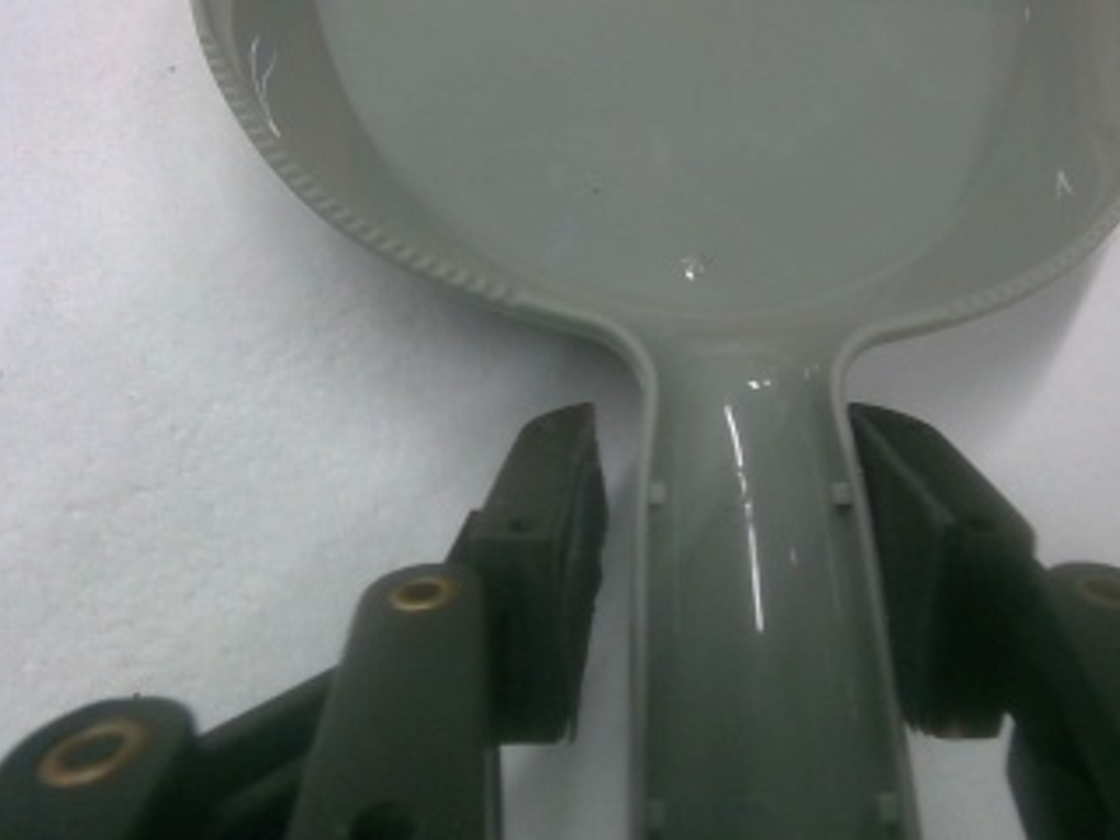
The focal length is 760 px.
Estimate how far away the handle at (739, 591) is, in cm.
8.0
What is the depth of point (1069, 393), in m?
0.144
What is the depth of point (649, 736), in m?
0.074
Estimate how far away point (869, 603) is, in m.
0.079
